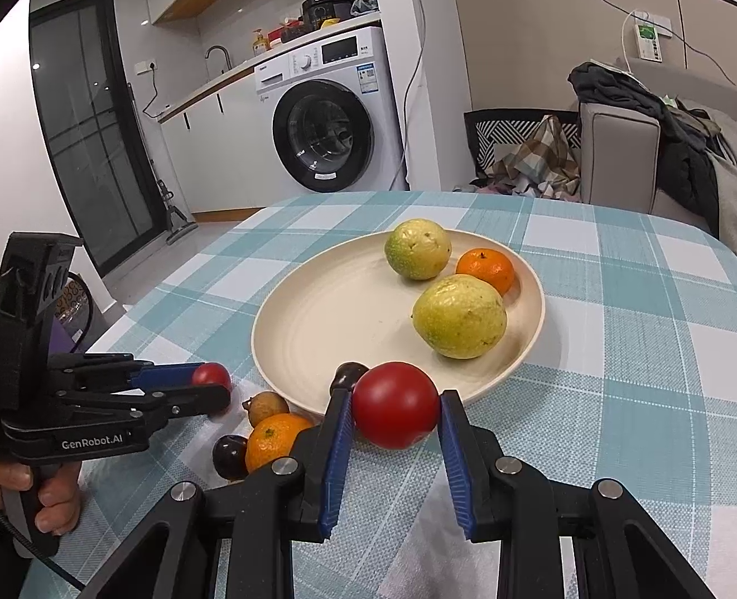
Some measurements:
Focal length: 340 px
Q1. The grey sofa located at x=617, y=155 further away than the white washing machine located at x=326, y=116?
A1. No.

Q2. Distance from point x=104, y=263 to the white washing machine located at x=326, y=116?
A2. 172.7 centimetres.

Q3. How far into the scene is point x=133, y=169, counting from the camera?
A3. 181.8 centimetres.

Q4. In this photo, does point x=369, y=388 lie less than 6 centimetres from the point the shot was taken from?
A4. No.

